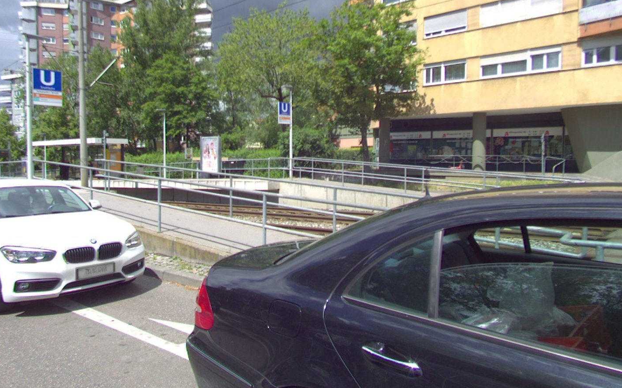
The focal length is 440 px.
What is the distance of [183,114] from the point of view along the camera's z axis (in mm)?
47894

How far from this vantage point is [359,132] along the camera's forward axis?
27.8 meters

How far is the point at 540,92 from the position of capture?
77.2 ft

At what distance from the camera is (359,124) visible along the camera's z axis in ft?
86.7

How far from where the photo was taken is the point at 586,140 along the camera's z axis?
2363 centimetres

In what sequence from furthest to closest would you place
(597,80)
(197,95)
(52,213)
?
(197,95) > (597,80) > (52,213)

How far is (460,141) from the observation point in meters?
29.8

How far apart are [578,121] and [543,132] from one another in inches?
133

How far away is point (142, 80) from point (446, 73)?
4144 cm

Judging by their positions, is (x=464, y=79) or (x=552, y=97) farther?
(x=464, y=79)

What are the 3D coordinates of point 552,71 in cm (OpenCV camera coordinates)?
(1197, -600, 2312)

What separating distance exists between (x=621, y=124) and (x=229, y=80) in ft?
86.3

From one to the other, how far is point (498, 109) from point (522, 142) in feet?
14.0

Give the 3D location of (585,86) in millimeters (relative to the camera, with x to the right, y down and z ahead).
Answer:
(13020, -5044, 22341)

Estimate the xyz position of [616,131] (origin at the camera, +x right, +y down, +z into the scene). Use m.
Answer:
(14.65, -2.98, 22.87)

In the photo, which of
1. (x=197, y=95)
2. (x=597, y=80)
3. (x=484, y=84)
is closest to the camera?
(x=597, y=80)

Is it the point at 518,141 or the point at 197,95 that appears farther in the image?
the point at 197,95

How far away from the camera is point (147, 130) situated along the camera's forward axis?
168 ft

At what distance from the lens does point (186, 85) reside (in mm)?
51178

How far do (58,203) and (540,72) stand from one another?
23926mm

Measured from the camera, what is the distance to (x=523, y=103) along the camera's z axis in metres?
24.0

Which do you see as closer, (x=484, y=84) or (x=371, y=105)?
(x=484, y=84)

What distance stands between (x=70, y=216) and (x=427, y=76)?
85.3ft
